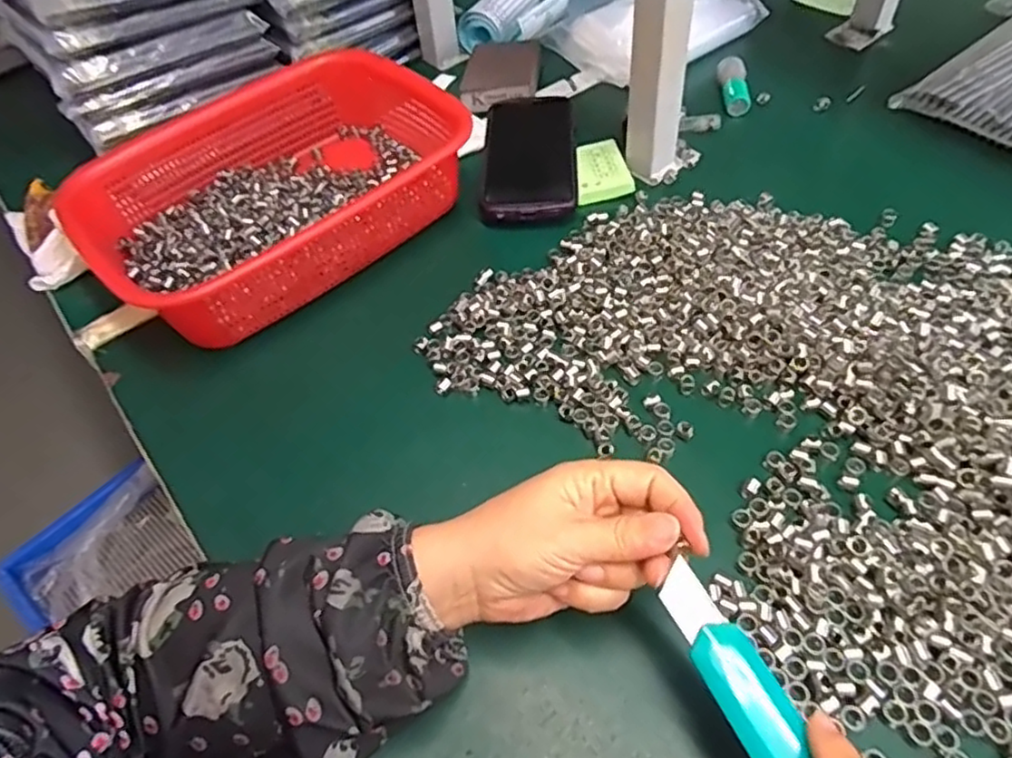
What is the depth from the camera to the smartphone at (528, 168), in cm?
57.8
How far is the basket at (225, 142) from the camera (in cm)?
53.6
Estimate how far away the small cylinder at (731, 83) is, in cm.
61.9
